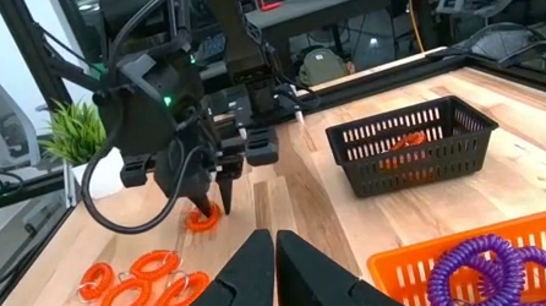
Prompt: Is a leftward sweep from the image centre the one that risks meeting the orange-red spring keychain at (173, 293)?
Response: yes

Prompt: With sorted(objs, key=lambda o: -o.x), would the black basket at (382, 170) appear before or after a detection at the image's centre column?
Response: before

